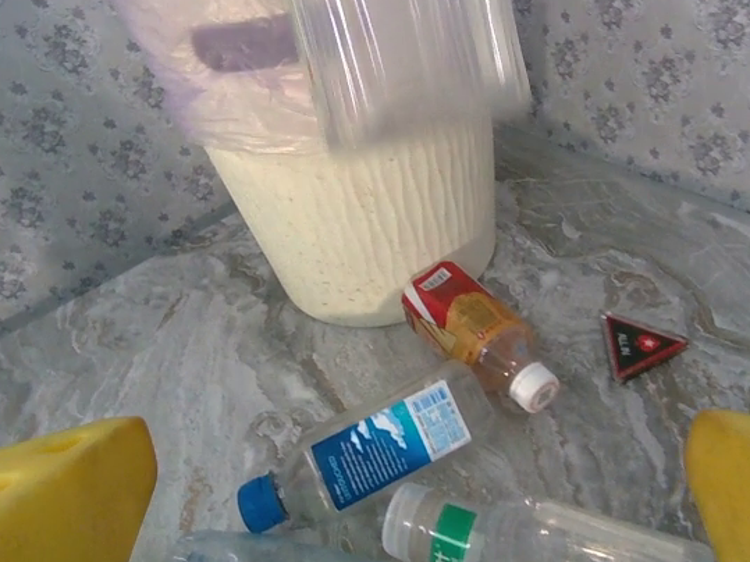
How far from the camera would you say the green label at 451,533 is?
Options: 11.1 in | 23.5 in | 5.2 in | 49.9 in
11.1 in
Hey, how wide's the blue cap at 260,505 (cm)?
2.4 cm.
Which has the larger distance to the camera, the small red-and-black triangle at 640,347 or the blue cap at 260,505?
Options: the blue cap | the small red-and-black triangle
the small red-and-black triangle
